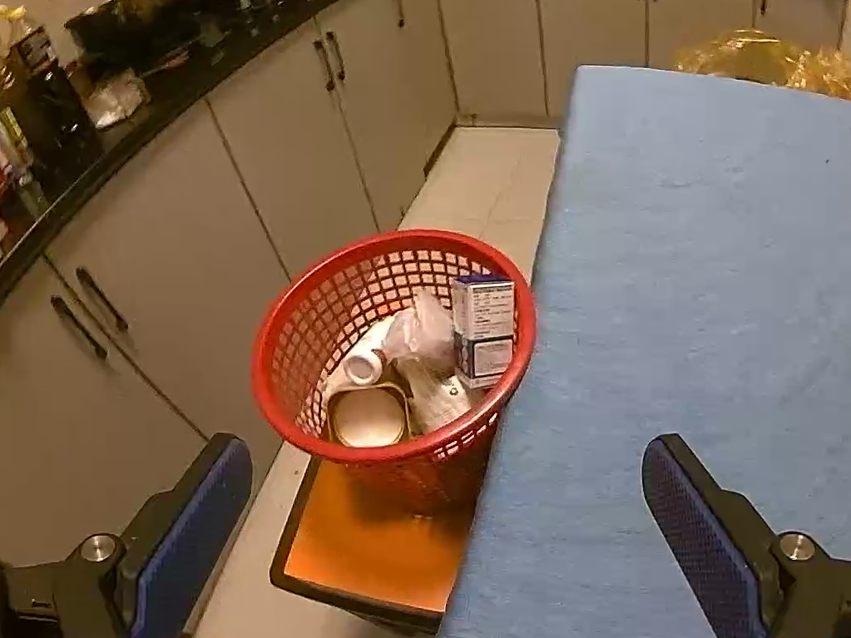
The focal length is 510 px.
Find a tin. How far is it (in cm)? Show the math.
Position in the image: (367, 414)
Endpoints: (328, 417), (408, 412)
Size in pixels = √((408 − 328)² + (417 − 412)²) = 80 px
Actual size ≈ 6.5 cm
Depth = focal length × actual size / size in pixels = 510 × 6.5 / 80 = 41.4 cm
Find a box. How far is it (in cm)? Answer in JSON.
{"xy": [482, 328], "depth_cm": 35.8}
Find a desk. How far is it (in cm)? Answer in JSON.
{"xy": [784, 258], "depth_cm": 35.0}
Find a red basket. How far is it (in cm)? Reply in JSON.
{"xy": [284, 341], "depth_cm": 39.2}
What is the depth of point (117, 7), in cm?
71.6
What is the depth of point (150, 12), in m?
0.789
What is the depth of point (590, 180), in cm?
44.6
